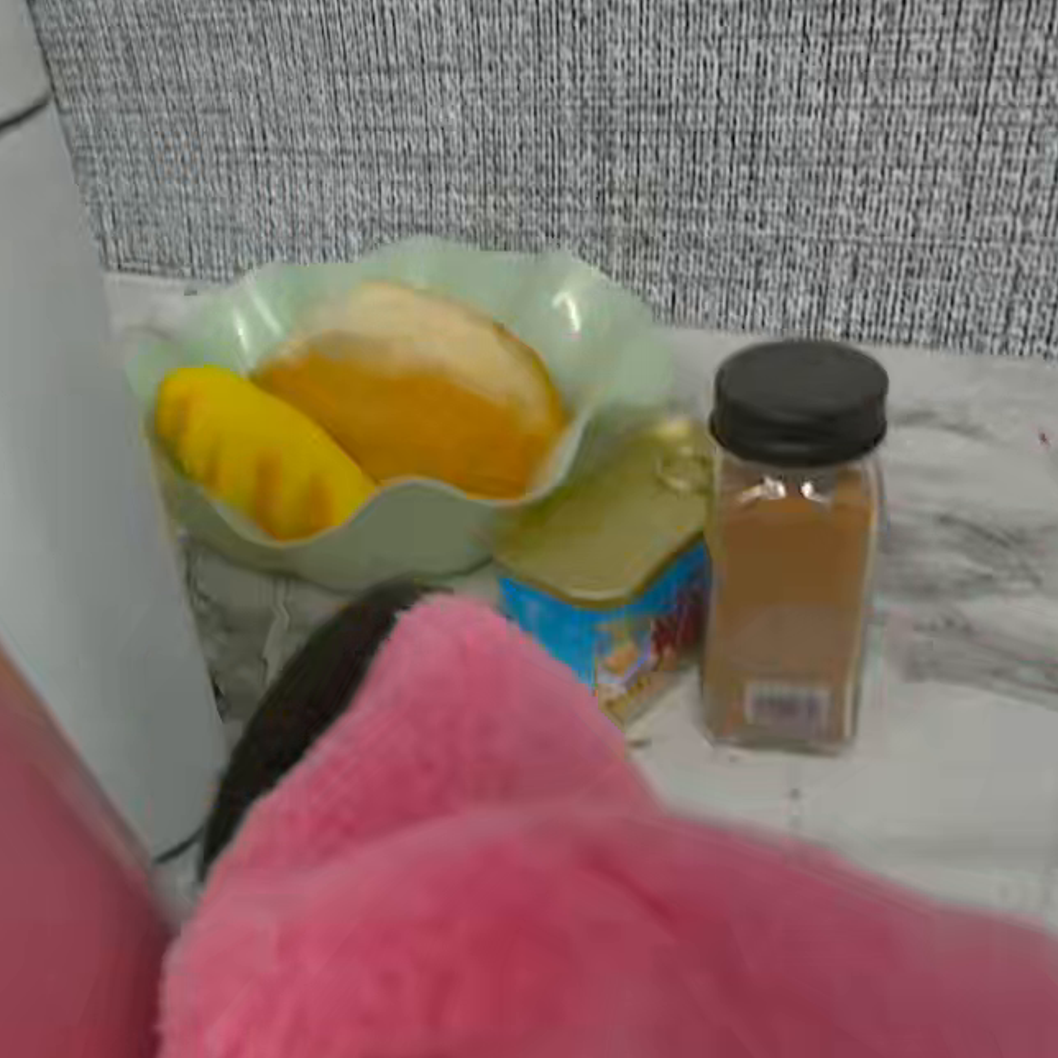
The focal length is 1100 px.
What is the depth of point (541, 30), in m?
0.571
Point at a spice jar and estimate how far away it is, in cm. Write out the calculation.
Location: (802, 390)
Edge pixels: (782, 747), (801, 340)
Apparent size = sqrt((801 - 782)^2 + (747 - 340)^2) = 407 px
True size: about 11.2 cm
Distance from the camera = focal length * true size / apparent size = 1100 * 11.2 / 407 = 30.3 cm
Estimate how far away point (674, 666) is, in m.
0.353
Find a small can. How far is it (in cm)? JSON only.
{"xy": [605, 561], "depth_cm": 33.4}
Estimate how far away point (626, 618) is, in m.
0.329
